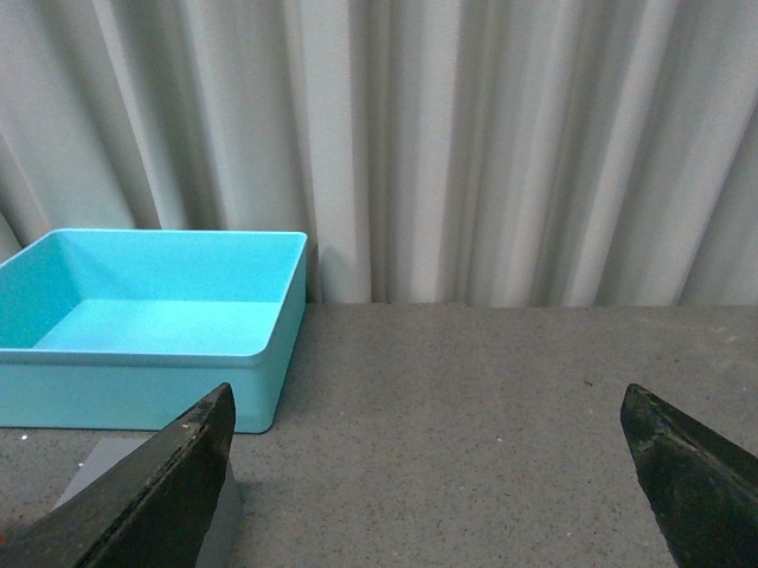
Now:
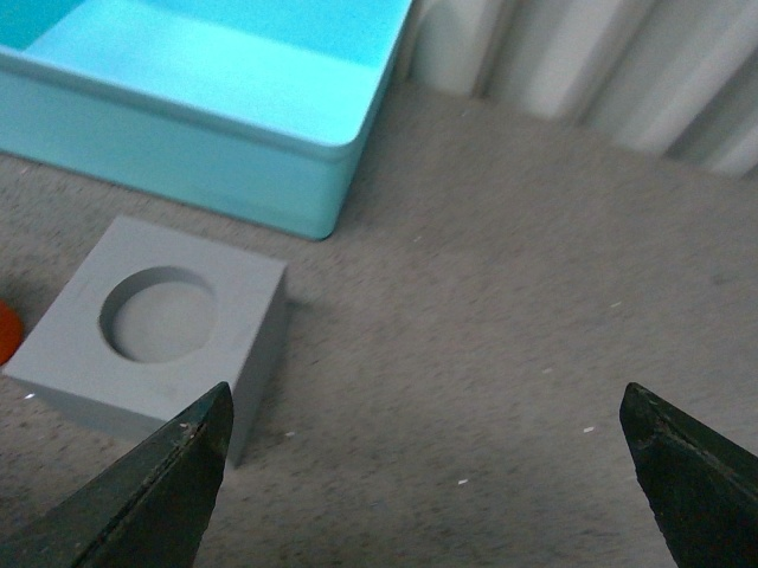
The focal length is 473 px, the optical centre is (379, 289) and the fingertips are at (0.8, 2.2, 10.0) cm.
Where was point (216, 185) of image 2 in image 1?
[175, 408]
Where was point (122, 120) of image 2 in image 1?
[102, 375]
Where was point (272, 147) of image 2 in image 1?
[211, 369]
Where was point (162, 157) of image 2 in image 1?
[132, 397]
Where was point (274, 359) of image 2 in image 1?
[233, 533]
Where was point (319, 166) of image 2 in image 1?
[248, 373]
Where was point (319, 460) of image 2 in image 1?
out of view
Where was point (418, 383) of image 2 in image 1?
[355, 525]
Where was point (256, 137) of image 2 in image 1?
[198, 365]
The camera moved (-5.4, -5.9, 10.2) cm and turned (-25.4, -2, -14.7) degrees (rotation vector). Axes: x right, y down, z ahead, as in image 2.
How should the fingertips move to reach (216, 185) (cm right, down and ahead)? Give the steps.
Same point in image 1: (175, 408)
Lens distortion: small
Corrected for the turn = (175, 408) rotated by (25.4, 2, 14.7) degrees = (196, 143)
Disparity in y = 143 - 185 = -42 px
Pixels from centre = 143 - 289 = -146 px
Depth = (focal length · move down - pixels from centre · move ahead) / disparity = (473 · (-5.9) - (-146) · 10.2) / (-42) = (-2790.7 - (-1489.2)) / (-42) = -1301.5 / (-42) = 31.0 cm
Right of the camera = (x - centre x) · depth / focal length = (216 - 379) · 31.0 / 473 = -10.7 cm
Down from the camera = (y - centre y) · depth / focal length = (185 - 289) · 31.0 / 473 = -6.8 cm
Offset = (right, down, depth) - fingertips = (-10.7, -6.8, 31.0) - (0.8, 2.2, 10.0) = (-11.5, -9.0, 21.0) cm
Is that point where the fingertips would close? no
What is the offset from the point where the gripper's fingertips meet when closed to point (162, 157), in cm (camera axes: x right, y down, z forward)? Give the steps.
Same point in image 1: (132, 397)
Lens distortion: small
Corrected for the turn = (132, 397) rotated by (25.4, 2, 14.7) degrees = (154, 120)
Disparity in y = 120 - 157 = -37 px
Pixels from centre = 120 - 289 = -169 px
Depth = (focal length · move down - pixels from centre · move ahead) / disparity = (473 · (-5.9) - (-169) · 10.2) / (-37) = (-2790.7 - (-1723.8)) / (-37) = -1066.9 / (-37) = 28.8 cm
Right of the camera = (x - centre x) · depth / focal length = (162 - 379) · 28.8 / 473 = -13.2 cm
Down from the camera = (y - centre y) · depth / focal length = (157 - 289) · 28.8 / 473 = -8.0 cm
Offset = (right, down, depth) - fingertips = (-13.2, -8.0, 28.8) - (0.8, 2.2, 10.0) = (-14.0, -10.2, 18.8) cm
Is that point where the fingertips would close? no
